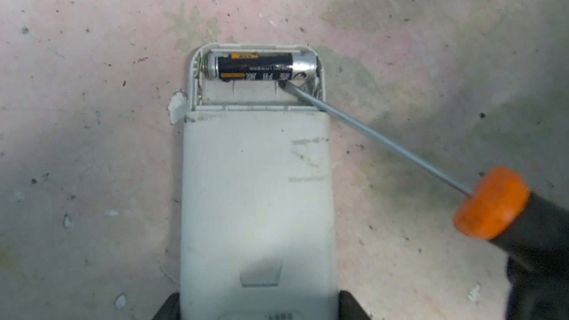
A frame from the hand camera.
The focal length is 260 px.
Suppose the photo is turned upside down. Does the face-down remote control at <255, 189> end up nearer the bottom than the seated battery at <258, 66>?
no
If this photo were mirrored left-to-right, would the seated battery at <258, 66> appear on the left or right of the screwdriver at <386, 145>?
right
Measuring each object's horizontal distance from the right edge of the image, which is farther, the face-down remote control at <255, 189> or the screwdriver at <386, 145>?
the face-down remote control
